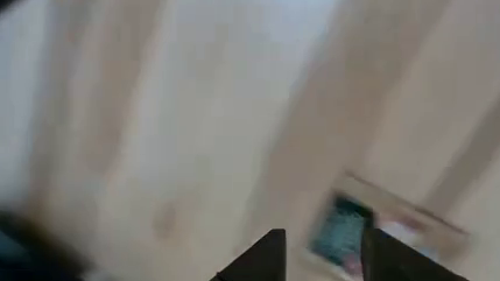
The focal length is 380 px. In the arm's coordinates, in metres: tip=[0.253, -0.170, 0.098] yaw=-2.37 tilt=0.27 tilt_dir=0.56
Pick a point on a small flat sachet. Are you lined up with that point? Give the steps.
Small flat sachet: at (338, 231)
Going straight down, the gripper lands at: (362, 159)
Gap right in the picture ≈ -0.012 m
Gap up in the picture ≈ -0.047 m
Picture right, in the arm's axes = (cos(yaw), sin(yaw)) = (cos(-2.37), sin(-2.37)) = (-0.717, -0.697)
Picture up, in the arm's axes = (-sin(yaw), cos(yaw)) = (0.697, -0.717)
Move = gap right * picture right + gap up * picture up = -0.012 * (-0.717, -0.697) + (-0.047) * (0.697, -0.717) = (-0.024, 0.042) m
Goal = tip + move = (0.253, -0.170) + (-0.024, 0.042) = (0.229, -0.128) m
Distance to move = sqrt((-0.024)^2 + 0.042^2) = 0.048 m
Lined up (within 0.02 m)? 0.048 >= 0.02, so no
